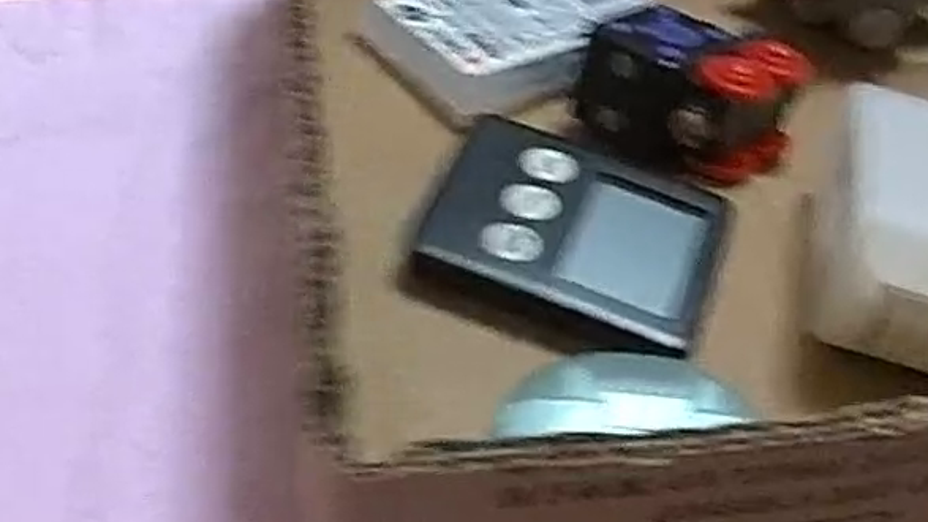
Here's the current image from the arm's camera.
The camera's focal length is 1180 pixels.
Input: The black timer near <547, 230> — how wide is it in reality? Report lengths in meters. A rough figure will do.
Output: 0.07 m
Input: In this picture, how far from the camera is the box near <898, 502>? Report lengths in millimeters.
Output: 179 mm
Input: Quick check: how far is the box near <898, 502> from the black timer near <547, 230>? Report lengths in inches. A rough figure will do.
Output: 4 in
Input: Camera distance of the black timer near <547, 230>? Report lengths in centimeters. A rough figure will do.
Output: 26 cm
